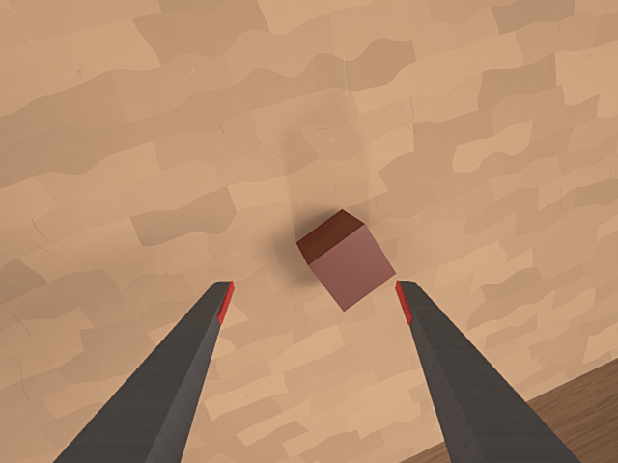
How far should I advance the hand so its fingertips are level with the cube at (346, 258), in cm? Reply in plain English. The approach depth from the fingertips to the cube at (346, 258) is about 4.6 centimetres.
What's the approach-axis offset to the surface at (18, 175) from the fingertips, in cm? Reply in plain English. Ignoring sideways offset, the surface at (18, 175) is ahead of the fingertips along the gripper's pointing direction by 5.8 centimetres.
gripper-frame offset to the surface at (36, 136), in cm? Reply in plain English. In gripper coordinates, the offset from the fingertips to the surface at (36, 136) is 15.7 centimetres left, 4.8 centimetres up and 6.7 centimetres forward.
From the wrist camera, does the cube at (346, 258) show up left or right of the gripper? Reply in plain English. From the hand's current position, the cube at (346, 258) is to the right.
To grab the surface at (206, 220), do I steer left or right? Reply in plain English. The side of the gripper that the surface at (206, 220) is on is the left.
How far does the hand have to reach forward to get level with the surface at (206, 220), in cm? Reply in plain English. Moving straight along its axis, the tool tip reaches the level of the surface at (206, 220) after 7.2 centimetres.
